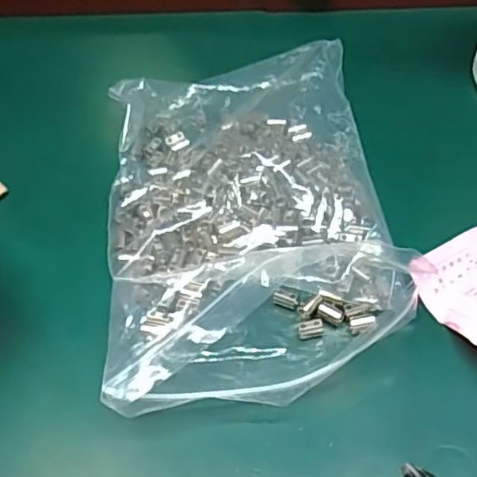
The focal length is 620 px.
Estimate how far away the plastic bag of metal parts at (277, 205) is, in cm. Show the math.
Endpoints: (277, 54), (277, 406)
Real span ≈ 23.2 cm
Span in the image = 406 − 54 = 352 px
Depth = focal length × real span ÷ span in the image = 620 × 23.2 ÷ 352 = 40.9 cm
